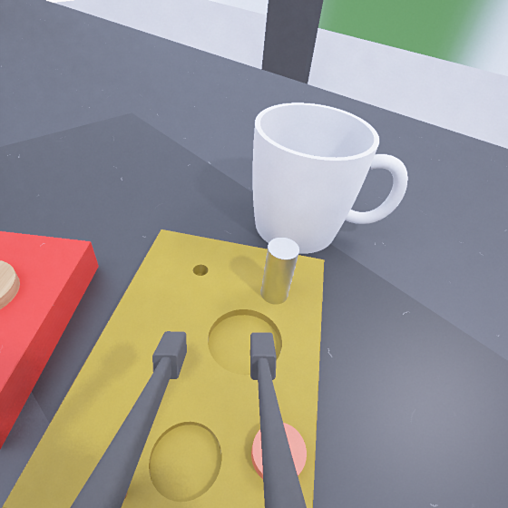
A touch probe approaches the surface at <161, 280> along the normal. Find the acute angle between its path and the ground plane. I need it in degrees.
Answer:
Approximately 90°
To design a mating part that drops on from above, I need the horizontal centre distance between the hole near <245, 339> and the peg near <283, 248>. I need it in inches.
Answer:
Approximately 1.6 in
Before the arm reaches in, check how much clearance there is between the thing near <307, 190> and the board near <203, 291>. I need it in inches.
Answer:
Approximately 0.5 in
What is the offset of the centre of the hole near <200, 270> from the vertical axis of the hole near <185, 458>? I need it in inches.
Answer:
Approximately 4.7 in
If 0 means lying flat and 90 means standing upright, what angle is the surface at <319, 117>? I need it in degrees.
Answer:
Approximately 89°
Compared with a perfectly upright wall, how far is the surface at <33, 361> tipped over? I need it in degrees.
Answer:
Approximately 0°
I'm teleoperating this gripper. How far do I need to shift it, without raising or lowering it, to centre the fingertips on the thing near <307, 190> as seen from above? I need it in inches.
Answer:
Approximately 6.9 in
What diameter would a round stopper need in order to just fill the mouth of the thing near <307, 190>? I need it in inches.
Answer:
Approximately 3.2 in
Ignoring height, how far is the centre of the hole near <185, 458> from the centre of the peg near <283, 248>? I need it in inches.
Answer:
Approximately 4.4 in
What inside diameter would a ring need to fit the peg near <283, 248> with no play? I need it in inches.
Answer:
Approximately 0.7 in
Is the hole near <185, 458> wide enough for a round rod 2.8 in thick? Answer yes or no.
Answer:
No
